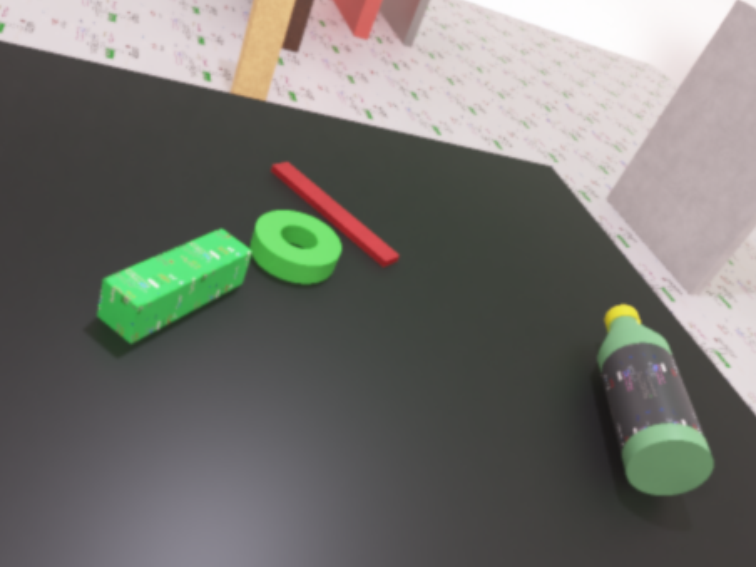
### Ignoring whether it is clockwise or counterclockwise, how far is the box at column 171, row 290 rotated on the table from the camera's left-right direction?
57 degrees

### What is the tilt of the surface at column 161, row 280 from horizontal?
0 degrees

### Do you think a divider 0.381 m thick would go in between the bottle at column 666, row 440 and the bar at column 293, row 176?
no

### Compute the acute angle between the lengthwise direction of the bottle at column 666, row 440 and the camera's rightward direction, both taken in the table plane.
84 degrees

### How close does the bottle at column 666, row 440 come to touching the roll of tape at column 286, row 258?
0.239 m

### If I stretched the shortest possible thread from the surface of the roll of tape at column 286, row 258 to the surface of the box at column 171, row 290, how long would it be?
0.029 m

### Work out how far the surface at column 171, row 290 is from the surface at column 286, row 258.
0.111 m

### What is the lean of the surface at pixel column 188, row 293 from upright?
1 degree

